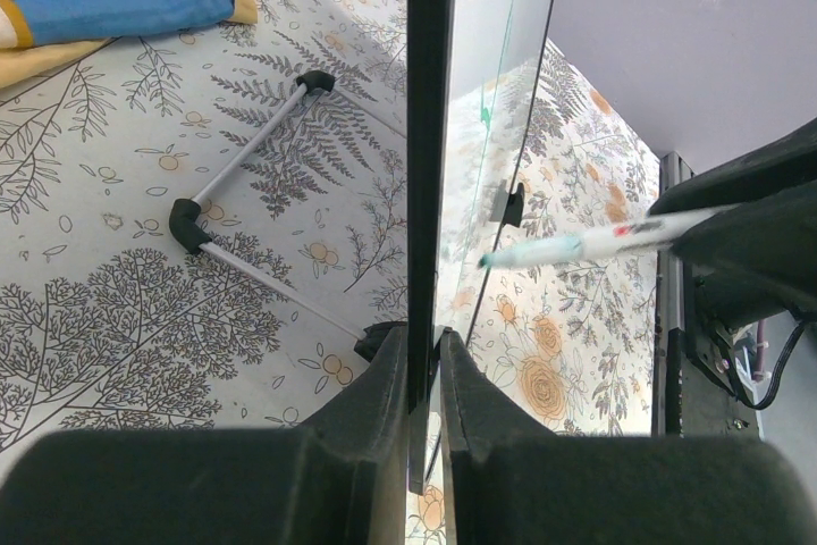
hand lateral shift for the marker: 65 millimeters right
fingers to the marker forward along the gripper's pointing direction: 21 millimeters
